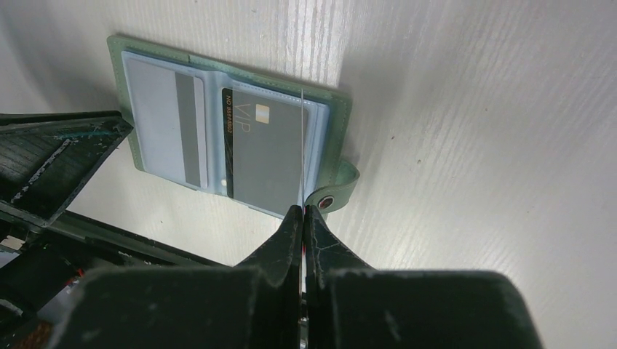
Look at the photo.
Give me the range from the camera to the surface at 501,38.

It's 136mm away.

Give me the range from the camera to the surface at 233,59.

It's 182mm away.

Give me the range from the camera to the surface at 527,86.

It's 143mm away.

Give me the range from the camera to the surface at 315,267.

It's 77mm away.

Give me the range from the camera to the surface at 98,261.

It's 356mm away.

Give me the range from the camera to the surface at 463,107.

It's 157mm away.

